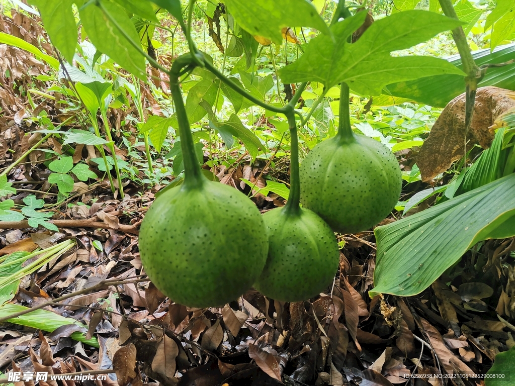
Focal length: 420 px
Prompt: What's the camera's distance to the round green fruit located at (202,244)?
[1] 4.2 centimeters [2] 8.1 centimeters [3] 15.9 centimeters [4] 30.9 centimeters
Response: 4

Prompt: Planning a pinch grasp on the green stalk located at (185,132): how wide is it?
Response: 0.9 centimeters

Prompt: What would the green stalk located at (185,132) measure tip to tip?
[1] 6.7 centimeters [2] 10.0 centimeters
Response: 2

